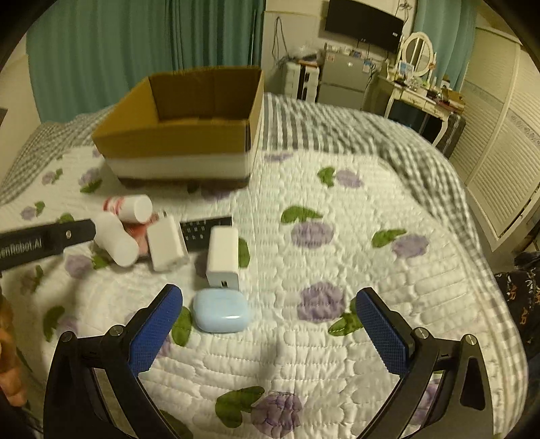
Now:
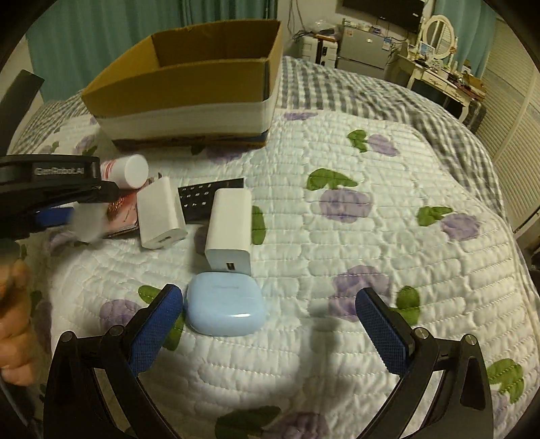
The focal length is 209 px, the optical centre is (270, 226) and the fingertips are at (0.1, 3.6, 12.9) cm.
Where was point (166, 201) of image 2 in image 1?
[173, 235]
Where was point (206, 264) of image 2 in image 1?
[206, 282]
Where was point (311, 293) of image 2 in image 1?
[284, 303]
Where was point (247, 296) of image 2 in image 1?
[237, 305]
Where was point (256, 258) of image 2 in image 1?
[242, 278]
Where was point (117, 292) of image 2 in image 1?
[138, 305]
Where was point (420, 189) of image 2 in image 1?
[379, 215]
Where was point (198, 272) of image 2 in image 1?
[200, 288]
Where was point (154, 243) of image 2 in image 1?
[163, 268]
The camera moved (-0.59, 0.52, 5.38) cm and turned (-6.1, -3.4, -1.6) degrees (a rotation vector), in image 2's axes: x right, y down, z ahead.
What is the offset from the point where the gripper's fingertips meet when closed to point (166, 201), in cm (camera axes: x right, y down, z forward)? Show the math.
In image 1: (173, 235)
Lens distortion: small
Without the rotation = (173, 235) rotated by (6.1, 3.4, 1.6) degrees = (188, 210)
Disparity in x = 188 - 166 = 22 px
Pixels from centre = 188 - 270 = -82 px
Depth = (focal length * move right - pixels from centre * move ahead) / disparity = (209 * (-0.59) - (-82) * 5.38) / 22 = (-123.31 - (-441.16)) / 22 = 317.85 / 22 = 14.4 cm
Right of the camera ≈ -7.8 cm
Down from the camera ≈ -1.9 cm
From the fingertips = (right, down, depth) - fingertips = (-7.8, -1.9, 14.4) - (0.1, 3.6, 12.9) = (-7.9, -5.5, 1.5) cm
Would the fingertips close on that exact spot? no
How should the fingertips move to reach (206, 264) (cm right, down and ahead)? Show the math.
In image 1: (206, 282)
Lens distortion: too large to triangulate
Depth ≈ 15.4 cm
Right of the camera ≈ -4.9 cm
Down from the camera ≈ 2.9 cm
From the fingertips = (right, down, depth) - fingertips = (-4.9, 2.9, 15.4) - (0.1, 3.6, 12.9) = (-5.0, -0.7, 2.5) cm
Would the fingertips close on that exact spot? no
